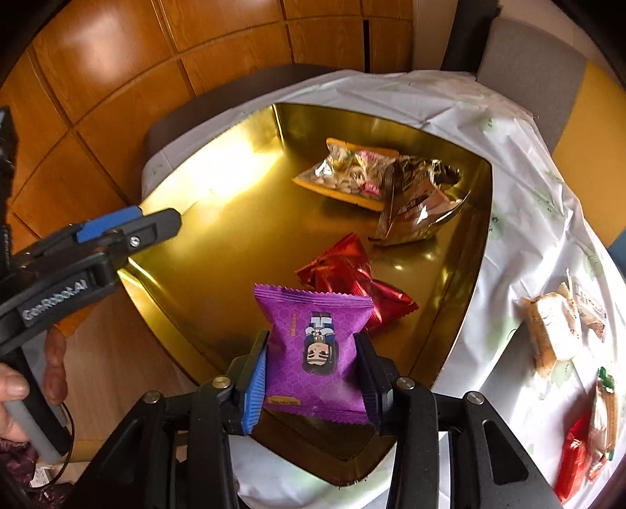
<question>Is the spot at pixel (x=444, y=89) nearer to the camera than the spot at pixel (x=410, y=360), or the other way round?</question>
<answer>The nearer to the camera, of the spot at pixel (x=410, y=360) and the spot at pixel (x=444, y=89), is the spot at pixel (x=410, y=360).</answer>
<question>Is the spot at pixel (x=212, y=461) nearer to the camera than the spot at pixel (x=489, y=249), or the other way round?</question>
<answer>The nearer to the camera, of the spot at pixel (x=489, y=249) and the spot at pixel (x=212, y=461), is the spot at pixel (x=212, y=461).</answer>
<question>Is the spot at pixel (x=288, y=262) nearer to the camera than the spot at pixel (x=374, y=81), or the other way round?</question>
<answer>The nearer to the camera, of the spot at pixel (x=374, y=81) and the spot at pixel (x=288, y=262), is the spot at pixel (x=288, y=262).</answer>
